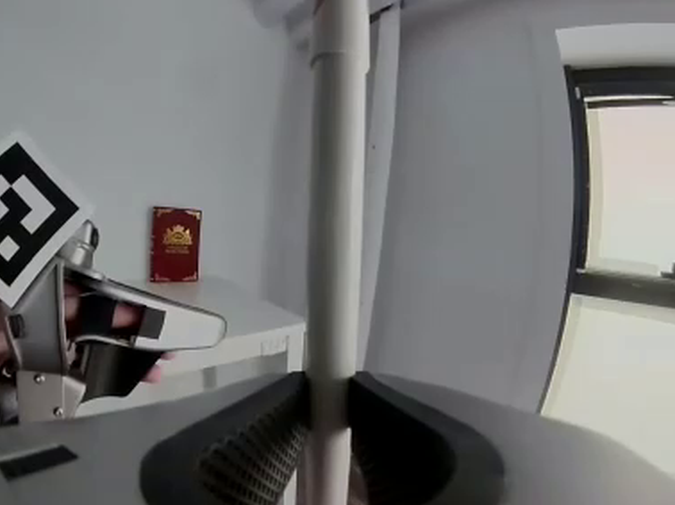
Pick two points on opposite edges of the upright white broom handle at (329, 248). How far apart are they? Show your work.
Actual size ≈ 1.9 cm
Opposite edges: (310, 248), (361, 249)
Size in the image = √((361 - 310)² + (249 - 248)²) = 51 px
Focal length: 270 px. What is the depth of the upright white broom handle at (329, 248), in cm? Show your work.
Distance from the camera = focal length · actual size / size in the image = 270 · 1.9 / 51 = 10.1 cm
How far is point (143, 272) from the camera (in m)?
0.875
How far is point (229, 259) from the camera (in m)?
1.118
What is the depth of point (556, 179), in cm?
69.3
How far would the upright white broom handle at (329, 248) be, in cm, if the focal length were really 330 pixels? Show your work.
Distance from the camera = focal length · actual size / size in the image = 330 · 1.9 / 51 = 12.3 cm
